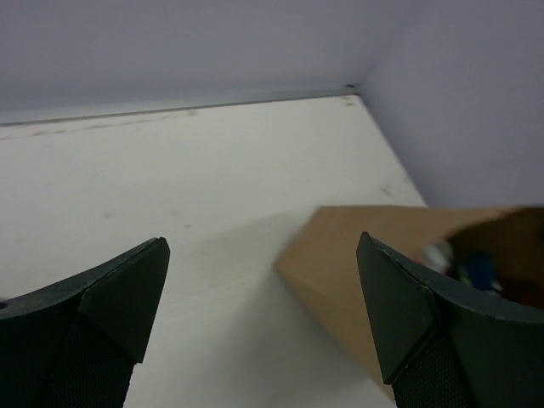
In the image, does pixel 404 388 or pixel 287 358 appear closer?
pixel 404 388

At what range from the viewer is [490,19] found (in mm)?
617

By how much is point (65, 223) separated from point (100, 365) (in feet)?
1.285

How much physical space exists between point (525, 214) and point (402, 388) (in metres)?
0.282

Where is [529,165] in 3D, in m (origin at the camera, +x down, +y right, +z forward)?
(-0.079, 0.479, 0.622)

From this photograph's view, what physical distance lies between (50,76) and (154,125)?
0.150 m

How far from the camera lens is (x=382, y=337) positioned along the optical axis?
0.388 feet

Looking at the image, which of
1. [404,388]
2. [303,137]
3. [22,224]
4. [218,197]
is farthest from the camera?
[303,137]

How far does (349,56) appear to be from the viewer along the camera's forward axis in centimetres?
73.7

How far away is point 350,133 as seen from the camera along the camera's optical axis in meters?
0.749

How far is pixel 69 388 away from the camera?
82 millimetres

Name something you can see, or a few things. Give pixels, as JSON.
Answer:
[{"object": "bag", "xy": [357, 256]}]

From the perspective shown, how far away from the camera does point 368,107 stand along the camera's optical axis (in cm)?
86.7

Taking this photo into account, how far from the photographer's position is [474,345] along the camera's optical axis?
0.067m

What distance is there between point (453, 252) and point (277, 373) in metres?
0.278

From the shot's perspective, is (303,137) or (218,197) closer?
(218,197)

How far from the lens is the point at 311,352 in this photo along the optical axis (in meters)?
0.482

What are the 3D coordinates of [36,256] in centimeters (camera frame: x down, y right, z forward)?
(5.9, -28.6, 39.0)
